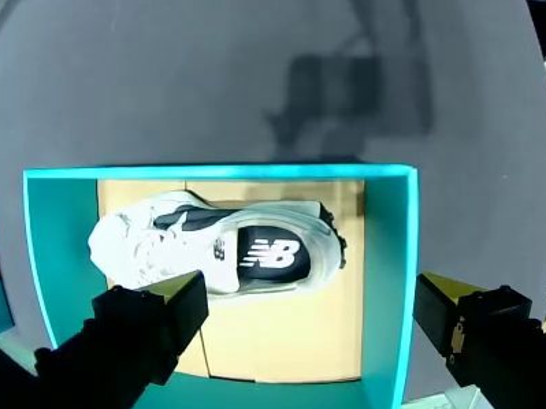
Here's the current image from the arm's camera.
**How distant is the surface at (227, 51) from the surface at (416, 73)?**
about 24.4 centimeters

**How far is the surface at (227, 51) from me, looking through this camera?**
about 32.7 centimeters

**Give me the depth of the surface at (304, 404).**
about 30.5 centimeters

**How long would a straight line from the surface at (304, 404) to the surface at (482, 153) be?**
about 40.4 centimeters

